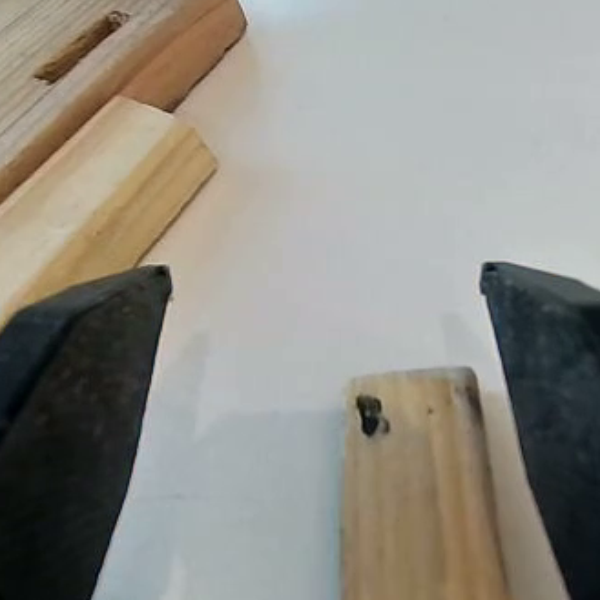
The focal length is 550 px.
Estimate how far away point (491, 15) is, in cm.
18.7
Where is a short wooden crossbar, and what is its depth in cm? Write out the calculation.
Location: (420, 509)
Edge pixels: (341, 510), (495, 510)
Apparent size = 495 - 341 = 154 px
True size: about 2.5 cm
Depth = focal length * true size / apparent size = 550 * 2.5 / 154 = 8.9 cm
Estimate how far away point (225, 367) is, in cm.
12.7
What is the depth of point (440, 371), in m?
0.104
